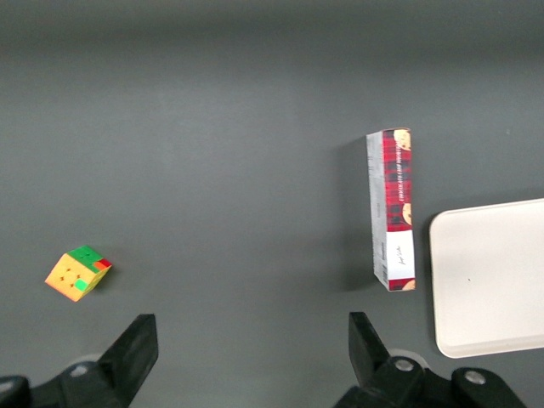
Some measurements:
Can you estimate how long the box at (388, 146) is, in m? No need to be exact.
approximately 0.23 metres
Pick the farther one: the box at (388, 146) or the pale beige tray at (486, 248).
the pale beige tray
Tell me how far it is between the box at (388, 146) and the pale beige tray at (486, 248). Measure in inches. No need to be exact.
approximately 11 inches
